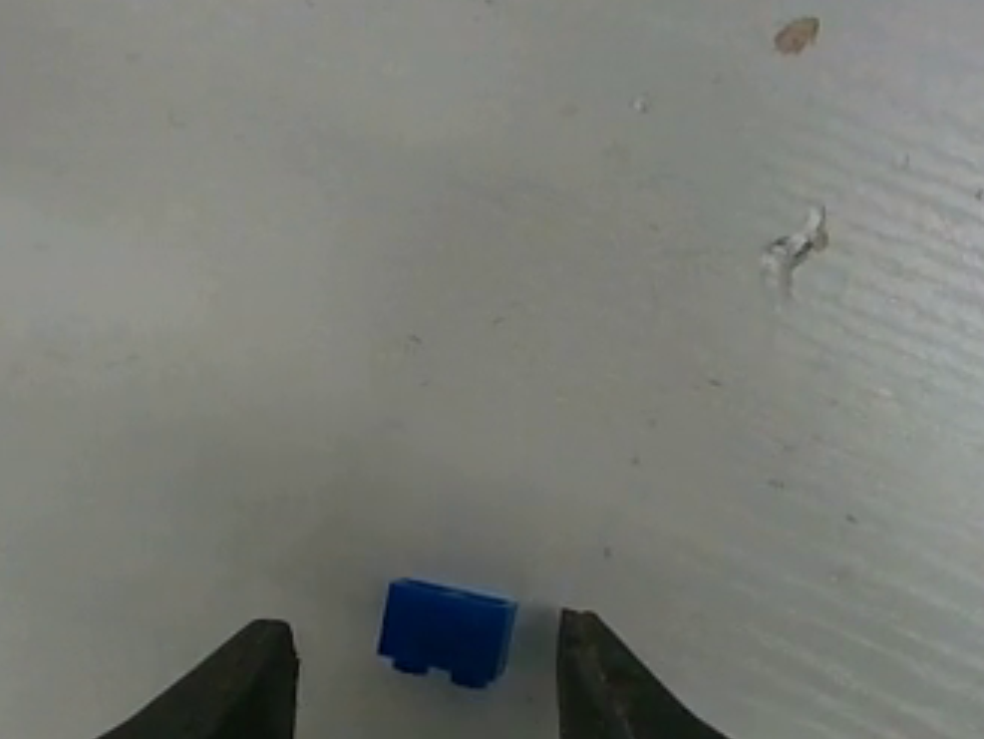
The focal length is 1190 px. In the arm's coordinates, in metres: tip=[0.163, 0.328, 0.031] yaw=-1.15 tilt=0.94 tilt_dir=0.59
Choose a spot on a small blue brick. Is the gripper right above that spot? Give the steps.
Small blue brick: at (438, 629)
Where the gripper would land: (432, 640)
Gap right in the image ≈ 0.000 m
Gap up in the image ≈ 0.001 m
Image right, in the arm's axes = (cos(yaw), sin(yaw)) = (cos(-1.15), sin(-1.15)) = (0.408, -0.913)
Image up, in the arm's axes = (-sin(yaw), cos(yaw)) = (0.913, 0.408)
Move = gap right × image right + gap up × image up = 0.000 × (0.408, -0.913) + 0.001 × (0.913, 0.408) = (0.001, 0.000) m
Target = tip + move = (0.163, 0.328) + (0.001, 0.000) = (0.164, 0.328) m
Length of the move = √(0.001² + 0.000²) = 0.001 m
Lined up (within 0.02 m)? 0.001 < 0.02, so yes
